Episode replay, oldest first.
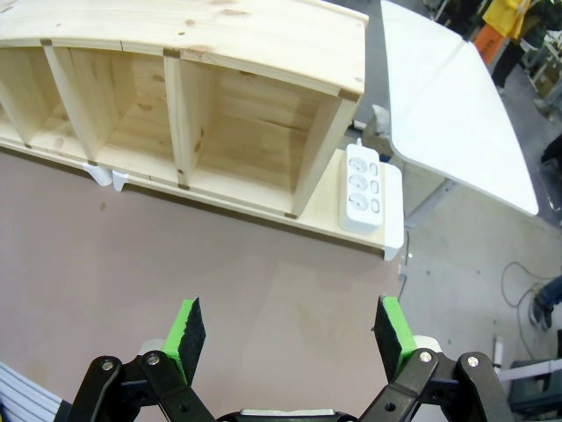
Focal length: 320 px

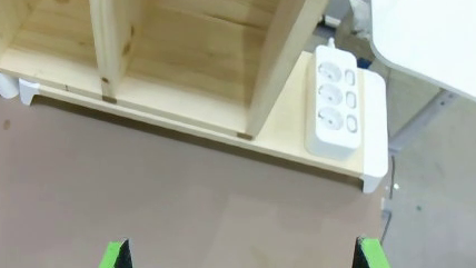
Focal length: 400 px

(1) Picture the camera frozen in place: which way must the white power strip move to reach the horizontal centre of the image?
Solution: left
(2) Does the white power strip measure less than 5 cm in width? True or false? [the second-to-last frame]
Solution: False.
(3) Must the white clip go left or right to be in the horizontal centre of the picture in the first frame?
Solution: right
